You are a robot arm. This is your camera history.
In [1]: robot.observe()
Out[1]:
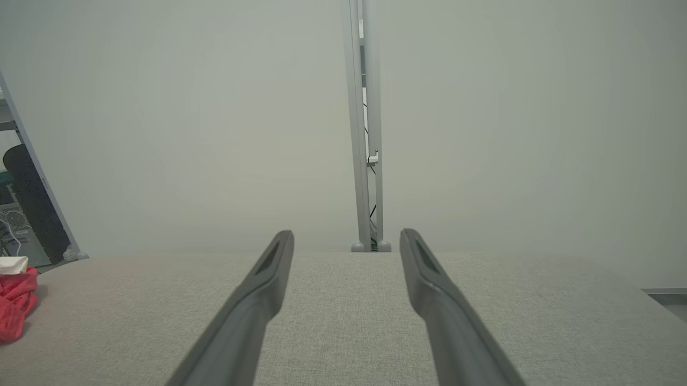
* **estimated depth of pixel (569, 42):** 0.528 meters
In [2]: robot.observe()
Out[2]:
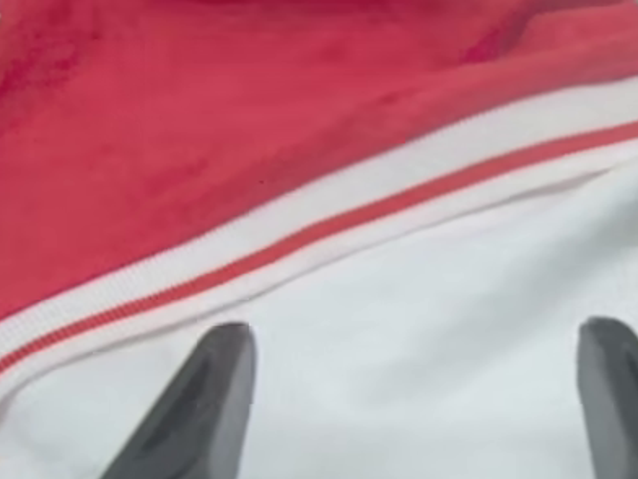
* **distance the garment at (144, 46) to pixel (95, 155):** 0.028 meters
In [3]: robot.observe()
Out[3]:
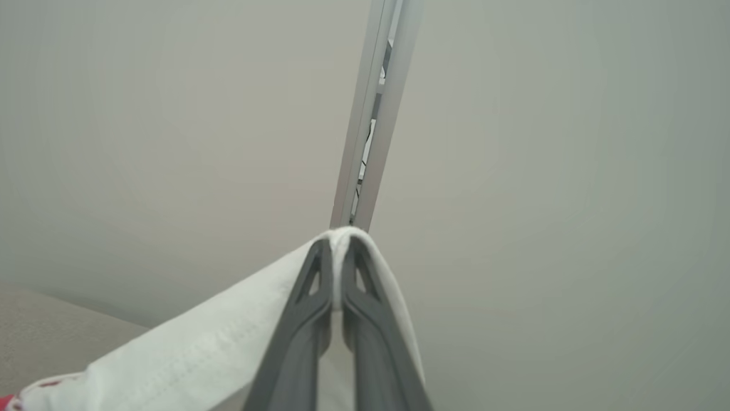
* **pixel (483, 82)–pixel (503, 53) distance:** 0.050 meters
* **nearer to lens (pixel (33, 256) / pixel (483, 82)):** pixel (483, 82)
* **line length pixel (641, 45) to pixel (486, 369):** 0.597 meters
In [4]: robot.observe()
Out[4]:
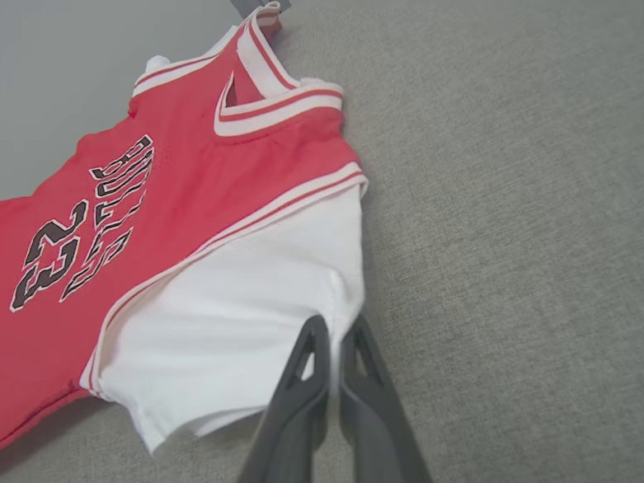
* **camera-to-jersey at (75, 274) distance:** 0.259 meters
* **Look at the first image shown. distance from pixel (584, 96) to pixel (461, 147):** 0.270 meters
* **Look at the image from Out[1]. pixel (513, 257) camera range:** 0.413 meters
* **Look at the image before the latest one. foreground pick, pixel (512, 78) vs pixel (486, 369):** pixel (512, 78)
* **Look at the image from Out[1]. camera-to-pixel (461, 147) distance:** 0.630 meters
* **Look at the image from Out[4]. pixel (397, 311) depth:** 0.154 meters
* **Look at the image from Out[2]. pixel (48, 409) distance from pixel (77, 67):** 0.079 meters
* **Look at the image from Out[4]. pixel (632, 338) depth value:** 0.114 meters
